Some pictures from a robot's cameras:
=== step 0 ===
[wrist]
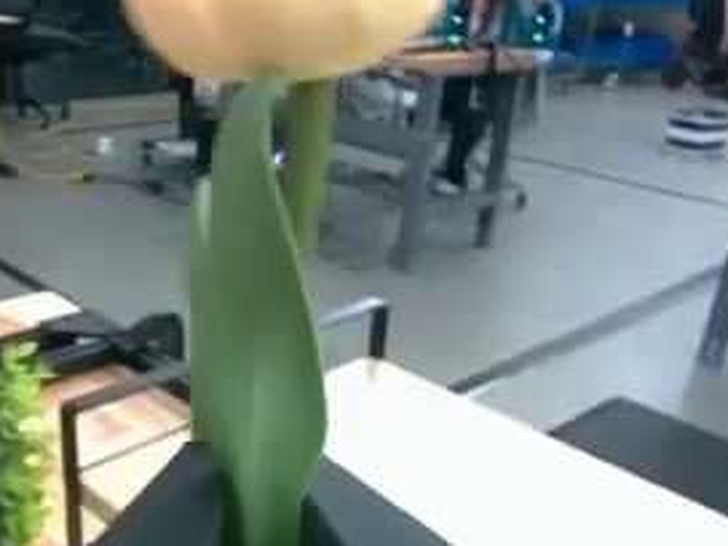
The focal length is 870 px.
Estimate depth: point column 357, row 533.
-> 0.3 ft
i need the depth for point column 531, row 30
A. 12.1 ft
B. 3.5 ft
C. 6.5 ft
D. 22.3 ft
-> A. 12.1 ft
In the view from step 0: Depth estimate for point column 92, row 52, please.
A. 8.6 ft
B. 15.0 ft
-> B. 15.0 ft
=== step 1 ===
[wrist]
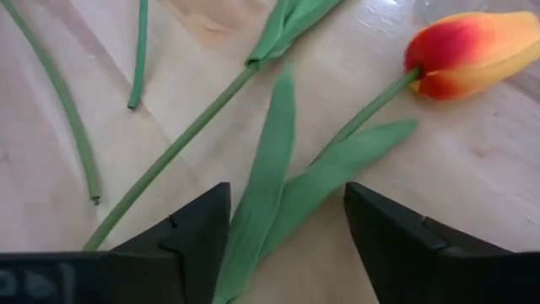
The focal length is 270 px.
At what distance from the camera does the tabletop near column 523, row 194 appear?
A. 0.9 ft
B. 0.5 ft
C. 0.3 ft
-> C. 0.3 ft
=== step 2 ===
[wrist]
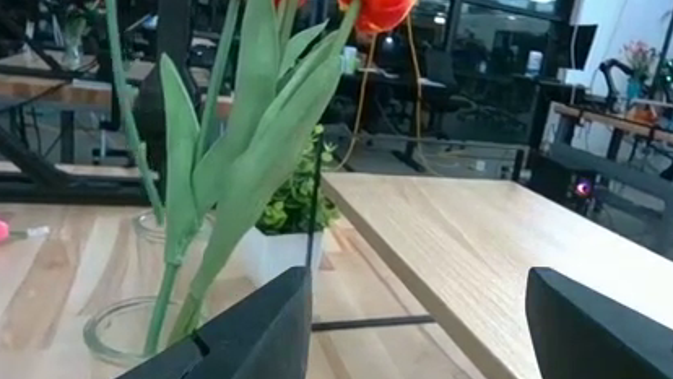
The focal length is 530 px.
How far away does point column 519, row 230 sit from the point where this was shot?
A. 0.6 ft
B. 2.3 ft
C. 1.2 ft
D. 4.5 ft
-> C. 1.2 ft
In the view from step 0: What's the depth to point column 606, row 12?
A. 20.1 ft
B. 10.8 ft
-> A. 20.1 ft
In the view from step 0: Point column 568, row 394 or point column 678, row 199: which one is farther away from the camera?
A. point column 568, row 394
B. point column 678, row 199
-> B. point column 678, row 199
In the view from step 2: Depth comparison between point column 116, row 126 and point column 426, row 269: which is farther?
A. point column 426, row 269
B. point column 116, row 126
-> B. point column 116, row 126
